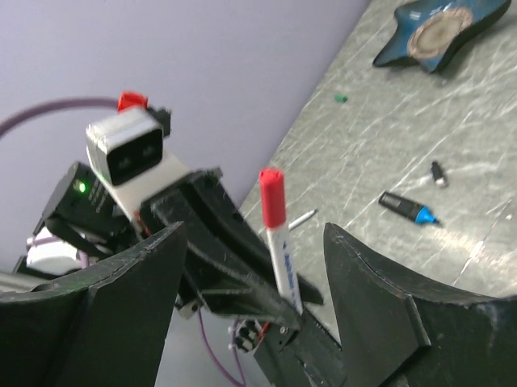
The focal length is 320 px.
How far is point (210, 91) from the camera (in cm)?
70.7
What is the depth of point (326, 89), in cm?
74.9
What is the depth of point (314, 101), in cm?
76.1
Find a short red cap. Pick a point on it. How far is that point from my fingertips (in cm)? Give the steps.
Where the fingertips would meet: at (253, 231), depth: about 14.9 cm
Short red cap: at (271, 176), depth: about 15.2 cm
Ahead = object depth - fingertip depth = 15.2 - 14.9 = 0.3 cm
Right of the fingertips: about 0.9 cm
Down from the fingertips: about -2.6 cm
Straight-line distance = sqrt(ahead^2 + right^2 + down^2) = sqrt(0.3^2 + 0.9^2 + (-2.6)^2) = 2.8 cm
